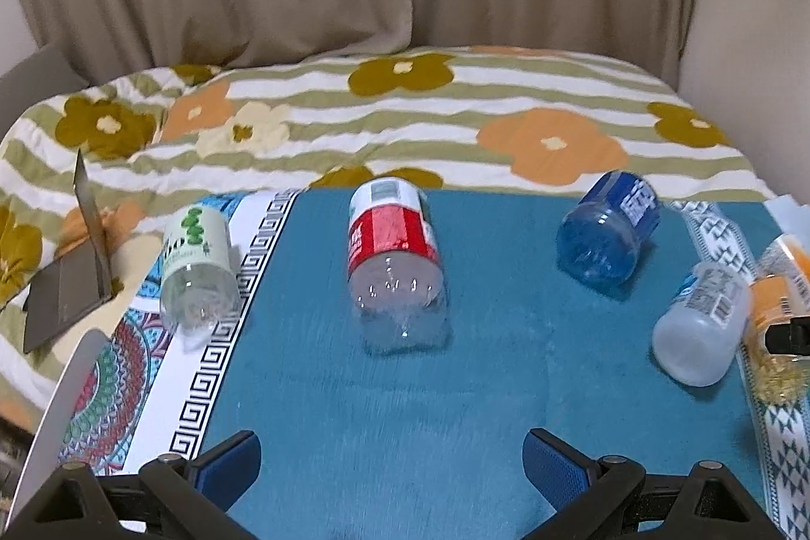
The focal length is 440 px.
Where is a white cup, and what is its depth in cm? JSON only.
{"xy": [702, 325], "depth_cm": 21.8}
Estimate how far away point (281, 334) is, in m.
0.315
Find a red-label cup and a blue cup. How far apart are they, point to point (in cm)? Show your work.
Red-label cup: at (395, 269), depth ≈ 27.3 cm
Blue cup: at (607, 236), depth ≈ 27.7 cm
Gap in the image plane ≈ 15.2 cm
Depth gap = 27.7 - 27.3 = 0.4 cm
Straight-line distance = √(gap in the image plane² + depth gap²) = √(15.2² + 0.4²) = 15.2 cm
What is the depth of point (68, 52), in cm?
101.7
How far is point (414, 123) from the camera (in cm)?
80.9
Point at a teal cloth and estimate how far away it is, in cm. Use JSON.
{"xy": [460, 399], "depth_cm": 27.1}
